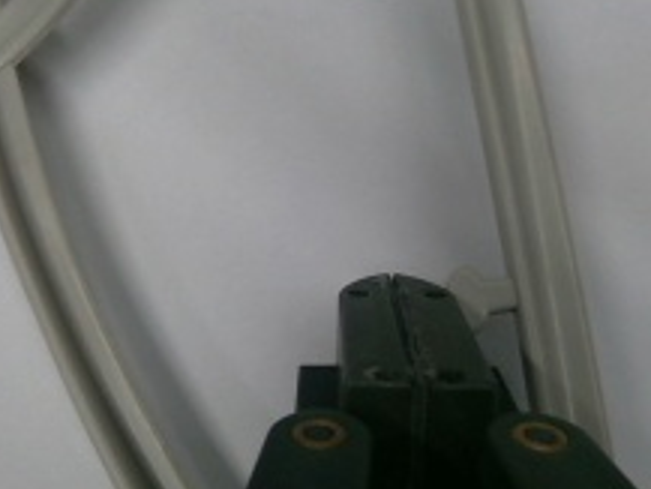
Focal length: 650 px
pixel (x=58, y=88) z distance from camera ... 13 centimetres.
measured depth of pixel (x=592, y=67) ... 13 centimetres.
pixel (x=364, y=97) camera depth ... 13 centimetres.
